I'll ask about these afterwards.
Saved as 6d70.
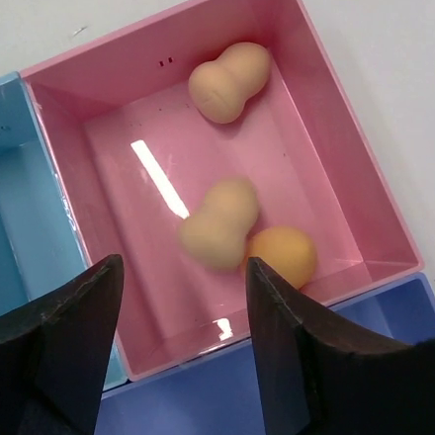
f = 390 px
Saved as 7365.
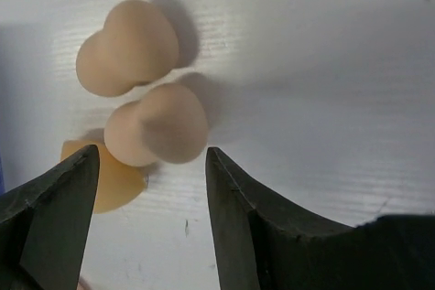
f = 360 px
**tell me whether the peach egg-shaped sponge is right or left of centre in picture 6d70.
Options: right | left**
right

